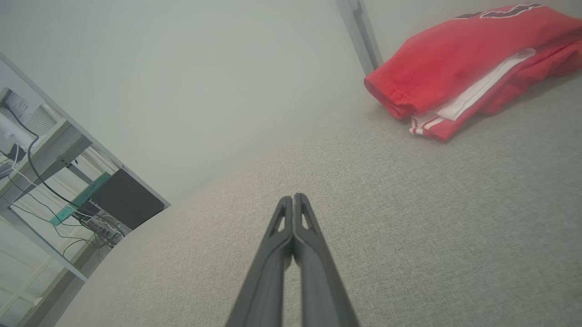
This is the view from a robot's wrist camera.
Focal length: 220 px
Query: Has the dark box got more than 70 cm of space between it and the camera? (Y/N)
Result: Y
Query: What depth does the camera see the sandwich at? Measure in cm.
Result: I can't tell, because I don't see any sandwich.
